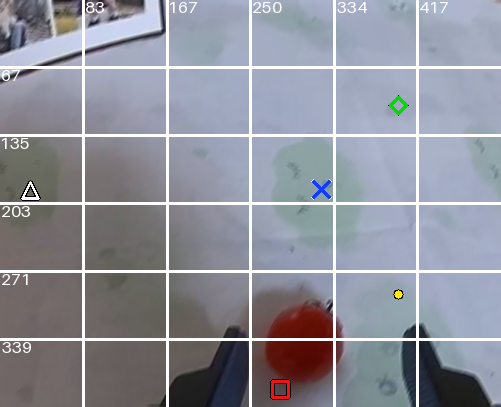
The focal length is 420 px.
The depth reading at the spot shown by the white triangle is 19.6cm.
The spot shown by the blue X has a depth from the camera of 20.5cm.
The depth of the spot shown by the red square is 14.0cm.
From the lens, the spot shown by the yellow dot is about 16.8cm away.
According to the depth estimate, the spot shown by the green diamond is 25.6cm from the camera.
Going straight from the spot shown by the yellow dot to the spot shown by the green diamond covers 13.9cm.
